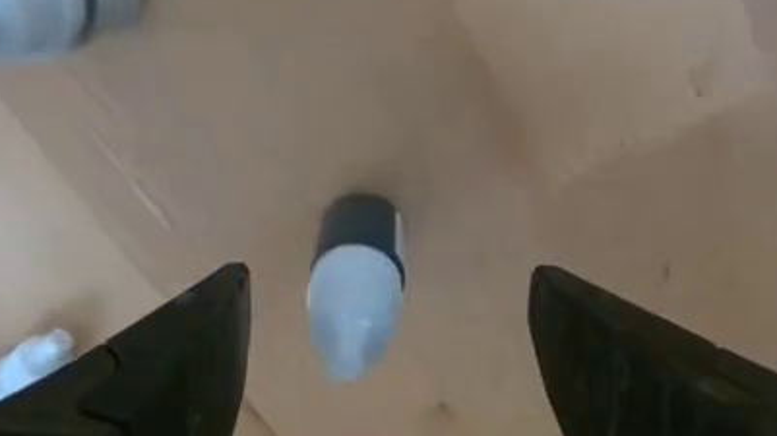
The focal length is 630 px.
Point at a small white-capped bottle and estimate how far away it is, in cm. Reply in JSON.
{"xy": [41, 353], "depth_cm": 15.1}
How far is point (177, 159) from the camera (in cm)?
13.6
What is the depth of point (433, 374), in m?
0.154
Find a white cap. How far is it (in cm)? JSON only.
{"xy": [355, 295], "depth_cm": 10.5}
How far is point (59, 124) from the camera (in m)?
0.135
